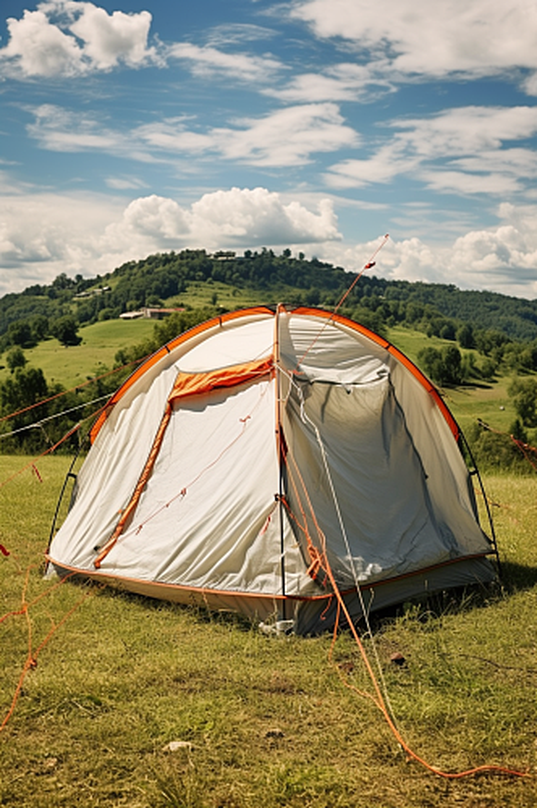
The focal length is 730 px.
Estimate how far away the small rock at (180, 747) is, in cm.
446.5
